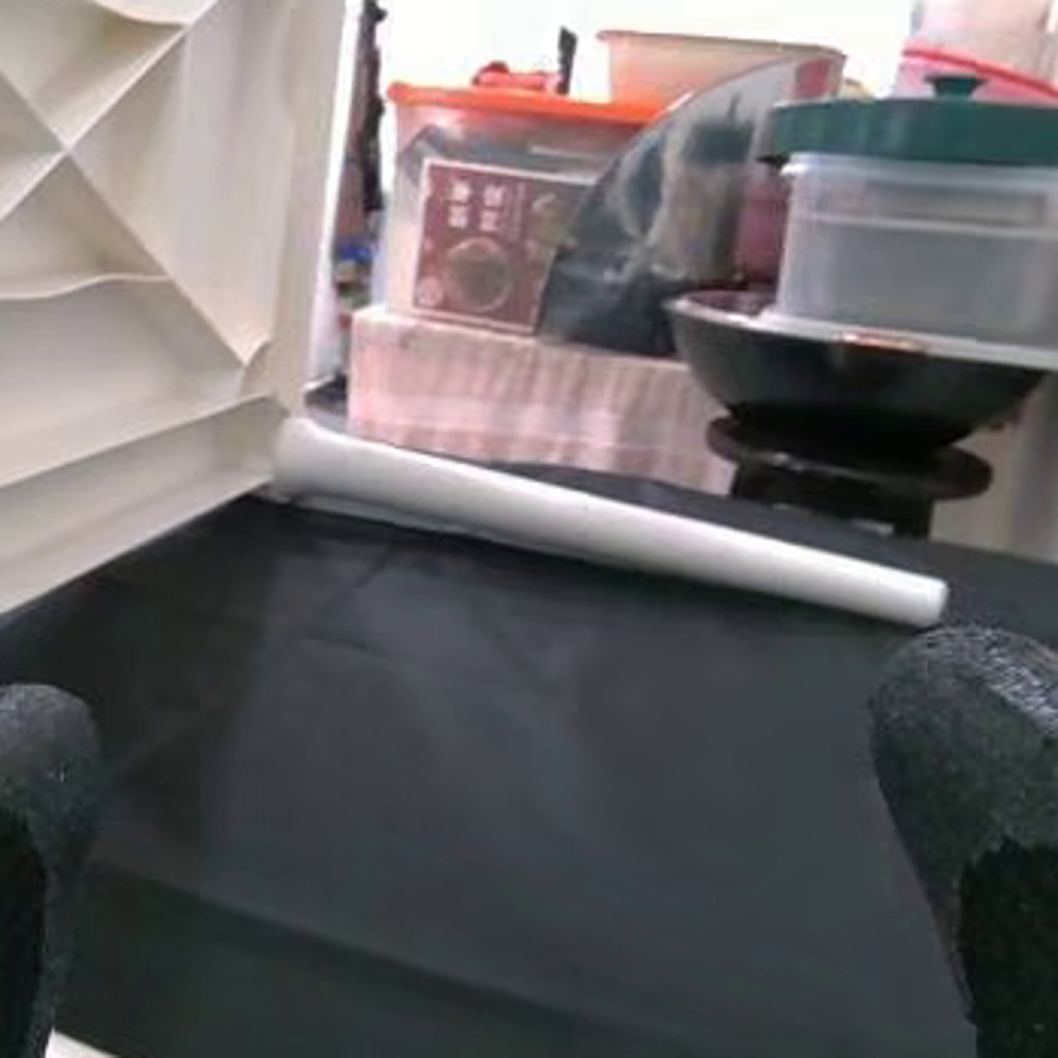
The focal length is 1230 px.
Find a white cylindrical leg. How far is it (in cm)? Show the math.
Location: (316, 465)
Edge pixels: (277, 452), (938, 619)
Size in the image = sqrt((938 - 277)^2 + (619 - 452)^2) = 682 px
Real size: about 37.9 cm
Distance = focal length * real size / size in the image = 1230 * 37.9 / 682 = 68.4 cm
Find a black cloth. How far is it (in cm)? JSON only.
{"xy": [504, 877], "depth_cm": 39.1}
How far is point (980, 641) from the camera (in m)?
0.093
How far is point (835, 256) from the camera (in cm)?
100.3
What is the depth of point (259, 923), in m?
0.357
